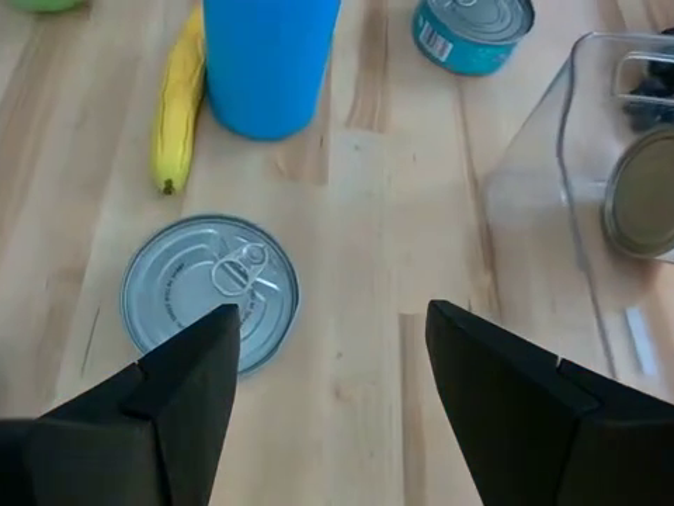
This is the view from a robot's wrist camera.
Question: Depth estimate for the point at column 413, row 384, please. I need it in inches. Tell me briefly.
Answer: In this image, the depth of the point at column 413, row 384 is roughly 10.0 inches.

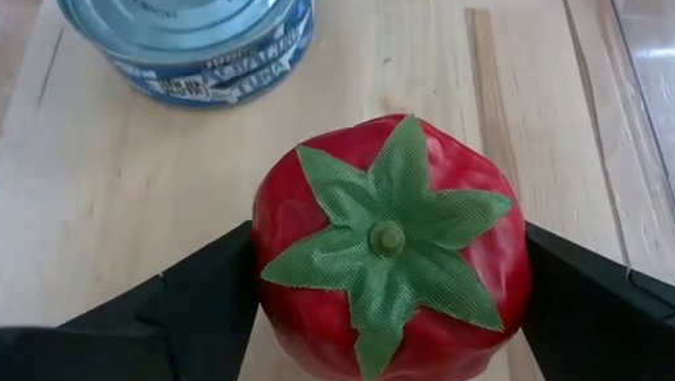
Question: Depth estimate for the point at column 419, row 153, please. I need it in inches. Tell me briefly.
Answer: In this image, the depth of the point at column 419, row 153 is roughly 3.3 inches.

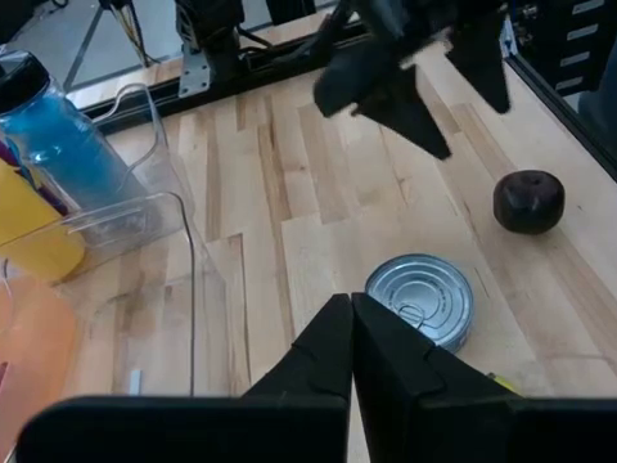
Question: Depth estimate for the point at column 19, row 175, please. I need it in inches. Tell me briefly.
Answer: In this image, the depth of the point at column 19, row 175 is roughly 17.3 inches.

